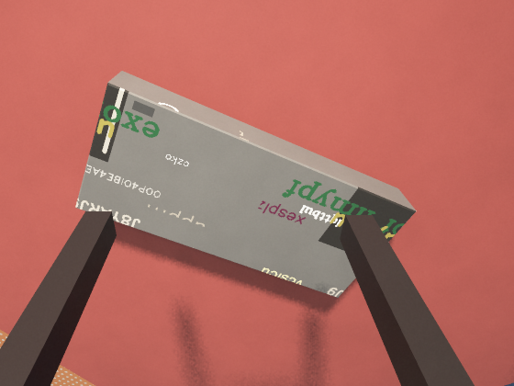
Reaching point column 253, row 377 means the fingers travel 0.027 m right, 0.245 m down and 0.080 m forward.
In the eye-in-hand camera, the up/down gap between the gripper's aim and point column 62, row 58 is 0.045 m up.
To line the gripper up with point column 397, row 28, it should move 0.082 m right and 0.060 m up.
